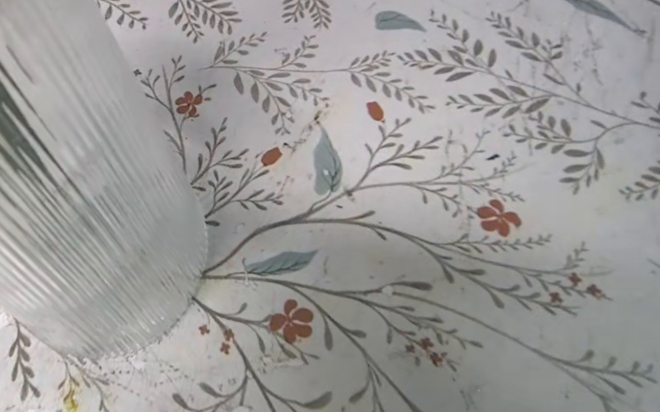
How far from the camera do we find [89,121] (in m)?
0.13

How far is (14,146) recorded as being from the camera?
0.355 ft

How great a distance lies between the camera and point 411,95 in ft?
0.89

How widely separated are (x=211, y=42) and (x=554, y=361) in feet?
0.62

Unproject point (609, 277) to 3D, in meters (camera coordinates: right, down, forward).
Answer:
(0.097, 0.023, 0.247)

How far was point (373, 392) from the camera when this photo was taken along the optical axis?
223 millimetres

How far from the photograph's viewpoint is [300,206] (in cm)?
24.7

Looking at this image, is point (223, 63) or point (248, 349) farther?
point (223, 63)

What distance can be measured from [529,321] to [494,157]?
0.06 meters

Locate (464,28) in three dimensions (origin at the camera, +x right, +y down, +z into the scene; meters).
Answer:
(0.058, -0.078, 0.287)

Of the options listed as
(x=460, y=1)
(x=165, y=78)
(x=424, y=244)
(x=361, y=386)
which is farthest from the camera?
(x=460, y=1)

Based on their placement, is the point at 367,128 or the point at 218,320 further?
the point at 367,128

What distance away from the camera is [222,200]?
9.68 inches

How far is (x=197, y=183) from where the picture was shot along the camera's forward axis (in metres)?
0.25

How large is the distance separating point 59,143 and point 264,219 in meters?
0.13

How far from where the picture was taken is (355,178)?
254 millimetres

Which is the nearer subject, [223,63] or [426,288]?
[426,288]

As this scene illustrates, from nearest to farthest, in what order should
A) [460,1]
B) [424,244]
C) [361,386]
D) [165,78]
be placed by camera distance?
[361,386] → [424,244] → [165,78] → [460,1]

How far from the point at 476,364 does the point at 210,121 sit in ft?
0.46

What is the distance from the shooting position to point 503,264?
0.24m

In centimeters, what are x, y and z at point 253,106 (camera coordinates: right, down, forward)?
(-3.7, -4.4, 26.4)

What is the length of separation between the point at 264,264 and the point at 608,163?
0.466 feet

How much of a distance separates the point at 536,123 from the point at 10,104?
0.22 meters
